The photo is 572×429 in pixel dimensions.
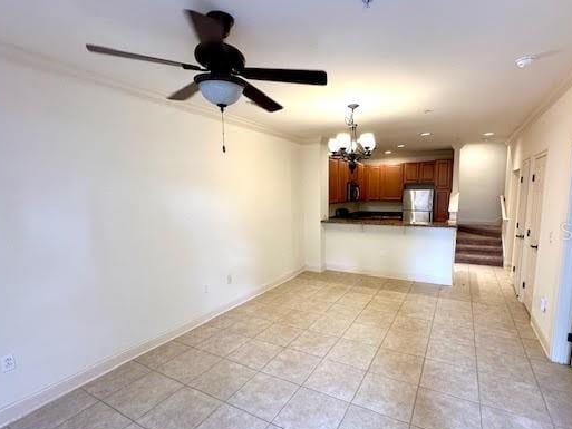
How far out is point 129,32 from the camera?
188cm

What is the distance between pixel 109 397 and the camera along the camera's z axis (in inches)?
88.9

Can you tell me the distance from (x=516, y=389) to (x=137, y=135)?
3.86 metres

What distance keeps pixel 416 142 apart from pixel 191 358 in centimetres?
539

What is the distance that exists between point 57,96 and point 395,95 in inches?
112

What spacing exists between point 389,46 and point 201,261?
2.81 m

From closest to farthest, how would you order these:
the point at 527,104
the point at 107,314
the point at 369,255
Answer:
the point at 107,314 < the point at 527,104 < the point at 369,255

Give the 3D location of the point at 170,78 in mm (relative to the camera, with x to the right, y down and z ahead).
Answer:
(-953, -1129, 2569)

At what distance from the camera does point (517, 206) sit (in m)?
4.17

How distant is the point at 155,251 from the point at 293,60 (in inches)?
86.0

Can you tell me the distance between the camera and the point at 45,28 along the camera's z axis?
1.87 metres

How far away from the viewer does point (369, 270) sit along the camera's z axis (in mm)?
5125

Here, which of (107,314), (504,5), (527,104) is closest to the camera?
(504,5)

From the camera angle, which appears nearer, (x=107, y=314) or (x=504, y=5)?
(x=504, y=5)

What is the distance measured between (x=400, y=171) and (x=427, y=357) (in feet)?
18.7

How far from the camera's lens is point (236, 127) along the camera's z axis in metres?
3.90

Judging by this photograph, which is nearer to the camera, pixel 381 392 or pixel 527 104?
pixel 381 392

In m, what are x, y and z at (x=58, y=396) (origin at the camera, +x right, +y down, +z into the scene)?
(-1.74, 1.41, 2.29)

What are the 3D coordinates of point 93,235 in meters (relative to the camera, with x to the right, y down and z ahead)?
(-1.59, 0.19, 2.53)

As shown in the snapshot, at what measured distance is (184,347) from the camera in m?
2.95

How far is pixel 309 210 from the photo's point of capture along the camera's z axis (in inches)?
212

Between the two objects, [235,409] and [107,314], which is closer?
[235,409]

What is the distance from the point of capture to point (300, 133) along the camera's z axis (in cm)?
479
